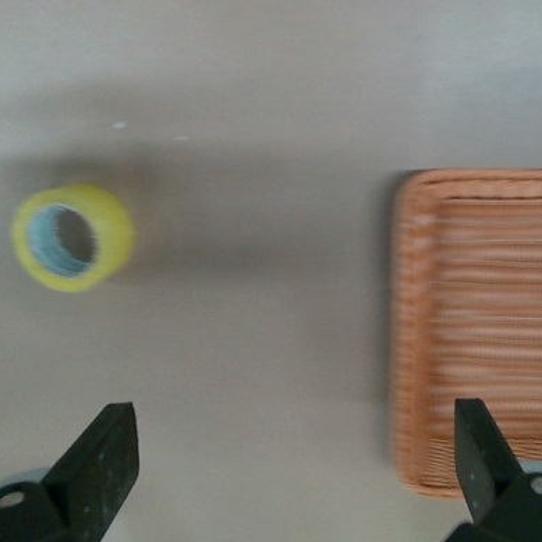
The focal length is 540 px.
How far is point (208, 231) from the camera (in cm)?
58.9
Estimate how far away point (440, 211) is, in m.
0.549
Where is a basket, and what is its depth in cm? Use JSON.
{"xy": [531, 273], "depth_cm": 55.3}
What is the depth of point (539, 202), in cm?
53.7
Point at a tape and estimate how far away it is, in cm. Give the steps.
Location: (73, 231)
Opposite edges: (61, 187), (86, 288)
Apparent size = √((86 − 61)² + (288 − 187)²) = 104 px
True size ≈ 10.8 cm
Depth = focal length × true size ÷ apparent size = 540 × 10.8 ÷ 104 = 56.1 cm
